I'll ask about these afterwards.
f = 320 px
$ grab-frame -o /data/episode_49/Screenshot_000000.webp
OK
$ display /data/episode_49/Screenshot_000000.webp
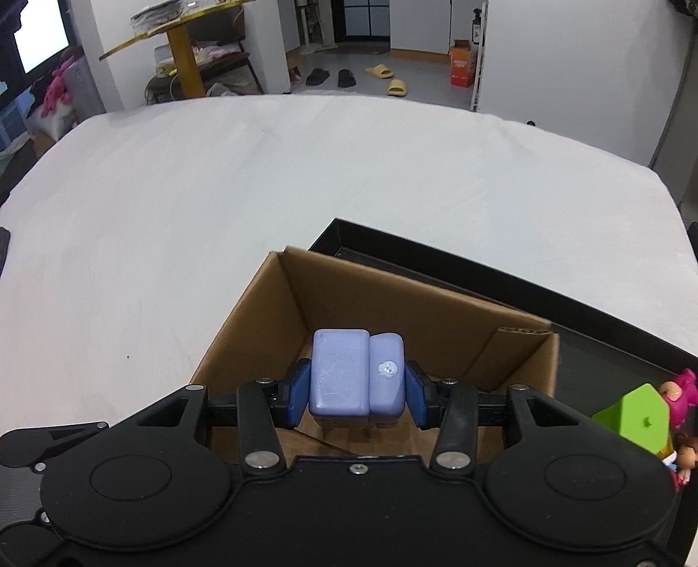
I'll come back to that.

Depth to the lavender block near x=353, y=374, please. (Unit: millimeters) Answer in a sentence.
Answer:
The distance between the lens and the lavender block near x=353, y=374 is 123 mm.
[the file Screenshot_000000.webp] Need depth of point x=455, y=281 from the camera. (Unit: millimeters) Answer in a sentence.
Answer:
The distance between the lens and point x=455, y=281 is 273 mm.
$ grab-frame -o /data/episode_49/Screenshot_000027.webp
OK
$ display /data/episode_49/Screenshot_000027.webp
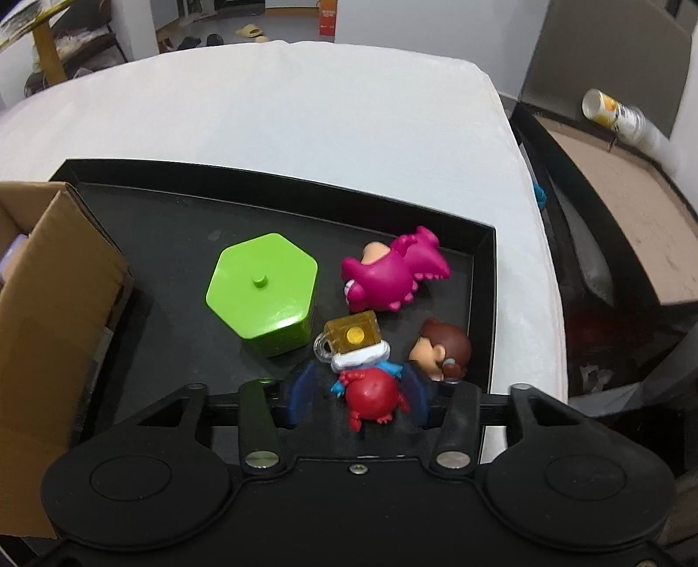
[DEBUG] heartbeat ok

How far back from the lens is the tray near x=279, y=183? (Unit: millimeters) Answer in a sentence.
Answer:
The estimated depth of the tray near x=279, y=183 from the camera is 213 mm.
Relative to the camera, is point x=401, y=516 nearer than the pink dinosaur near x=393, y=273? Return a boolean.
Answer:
True
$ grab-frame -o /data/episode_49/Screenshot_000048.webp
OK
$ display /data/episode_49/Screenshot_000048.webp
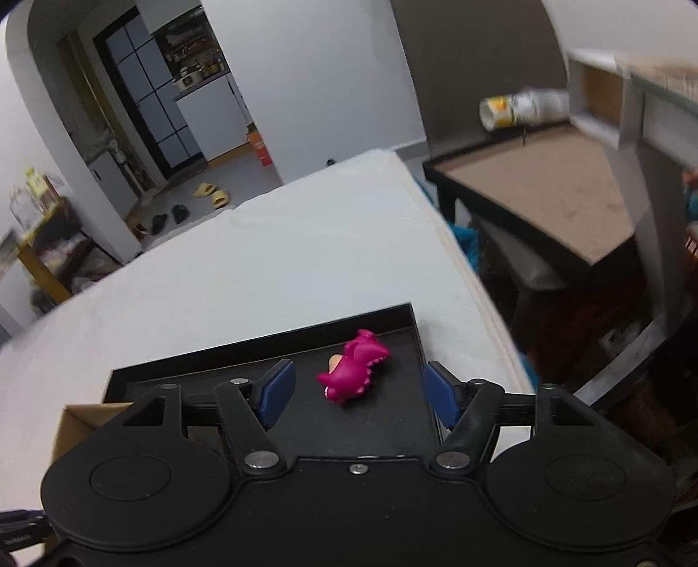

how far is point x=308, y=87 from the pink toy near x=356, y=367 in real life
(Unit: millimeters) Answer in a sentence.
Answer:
The 3D distance between the pink toy near x=356, y=367 and point x=308, y=87 comes to 1410 mm.
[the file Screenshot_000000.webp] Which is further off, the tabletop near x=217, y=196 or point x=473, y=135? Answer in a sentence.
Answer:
Out of the tabletop near x=217, y=196 and point x=473, y=135, the one further from the camera is point x=473, y=135.
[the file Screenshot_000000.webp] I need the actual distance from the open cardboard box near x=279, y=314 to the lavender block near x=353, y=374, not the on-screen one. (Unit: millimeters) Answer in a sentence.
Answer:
The distance separating the open cardboard box near x=279, y=314 and the lavender block near x=353, y=374 is roughly 86 mm.
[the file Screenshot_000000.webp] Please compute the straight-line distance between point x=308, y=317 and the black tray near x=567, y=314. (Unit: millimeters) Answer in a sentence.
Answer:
As the crow flies, point x=308, y=317 to the black tray near x=567, y=314 is 209 mm.
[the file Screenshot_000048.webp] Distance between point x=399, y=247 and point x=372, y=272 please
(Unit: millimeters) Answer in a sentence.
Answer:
As the crow flies, point x=399, y=247 to point x=372, y=272 is 47 mm.
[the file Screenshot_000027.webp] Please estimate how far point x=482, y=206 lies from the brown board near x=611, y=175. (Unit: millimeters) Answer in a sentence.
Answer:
From point x=482, y=206 to the brown board near x=611, y=175 it is 341 mm.
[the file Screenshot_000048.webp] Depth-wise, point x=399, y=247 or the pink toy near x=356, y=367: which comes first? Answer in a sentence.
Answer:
Of the pink toy near x=356, y=367 and point x=399, y=247, the one nearer the lens is the pink toy near x=356, y=367.
